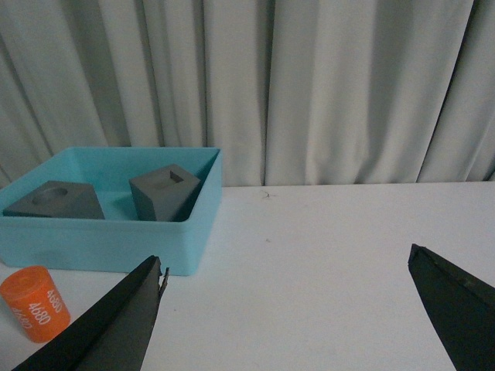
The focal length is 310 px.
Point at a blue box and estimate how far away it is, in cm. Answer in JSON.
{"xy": [54, 249], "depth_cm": 43.8}
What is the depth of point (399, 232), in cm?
52.4
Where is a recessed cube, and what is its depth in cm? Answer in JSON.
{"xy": [162, 191], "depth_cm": 48.4}
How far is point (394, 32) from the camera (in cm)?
49.4
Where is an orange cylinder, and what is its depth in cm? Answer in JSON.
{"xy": [32, 295], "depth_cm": 32.8}
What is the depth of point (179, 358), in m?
0.343
